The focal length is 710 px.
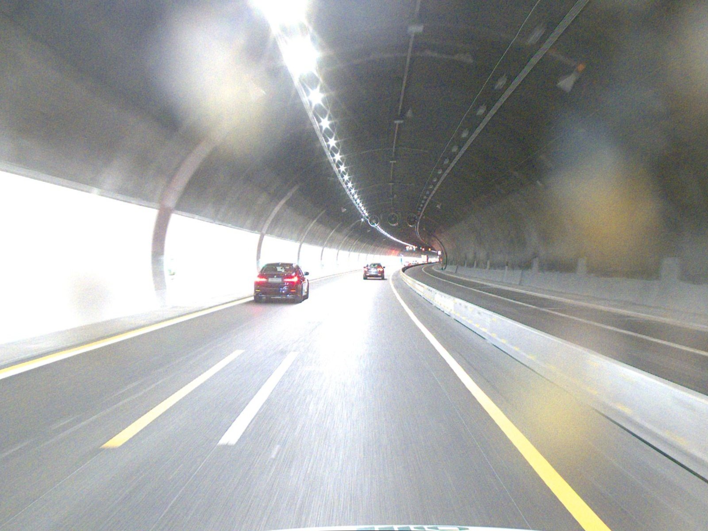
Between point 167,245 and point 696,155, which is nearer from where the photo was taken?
point 696,155

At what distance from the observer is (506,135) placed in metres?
32.0

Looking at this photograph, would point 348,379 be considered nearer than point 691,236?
Yes

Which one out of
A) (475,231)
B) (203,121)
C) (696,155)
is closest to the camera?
(696,155)

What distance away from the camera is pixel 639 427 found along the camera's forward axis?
642 cm

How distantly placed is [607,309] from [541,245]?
18.2m

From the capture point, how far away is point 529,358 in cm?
1073

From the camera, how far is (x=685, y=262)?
22206 millimetres

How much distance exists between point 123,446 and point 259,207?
32416mm

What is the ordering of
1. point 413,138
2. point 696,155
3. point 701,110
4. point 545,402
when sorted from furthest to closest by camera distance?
1. point 413,138
2. point 696,155
3. point 701,110
4. point 545,402

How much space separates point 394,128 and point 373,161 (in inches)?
478

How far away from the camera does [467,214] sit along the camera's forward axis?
63.2m

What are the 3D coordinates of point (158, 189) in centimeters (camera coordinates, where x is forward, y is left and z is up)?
(2180, 593, 220)

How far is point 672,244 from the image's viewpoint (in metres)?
23.1

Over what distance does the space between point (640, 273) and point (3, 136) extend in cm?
2126

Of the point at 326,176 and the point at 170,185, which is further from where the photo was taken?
the point at 326,176

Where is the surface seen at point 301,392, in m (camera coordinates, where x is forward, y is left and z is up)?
(8.51, 0.62, -1.44)

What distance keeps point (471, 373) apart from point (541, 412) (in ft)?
8.59

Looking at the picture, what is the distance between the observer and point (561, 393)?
847cm

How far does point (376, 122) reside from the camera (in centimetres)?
3518

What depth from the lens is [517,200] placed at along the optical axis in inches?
1650

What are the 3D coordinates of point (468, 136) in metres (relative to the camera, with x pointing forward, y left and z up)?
(35.84, -5.77, 6.18)

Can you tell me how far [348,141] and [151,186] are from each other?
62.0ft
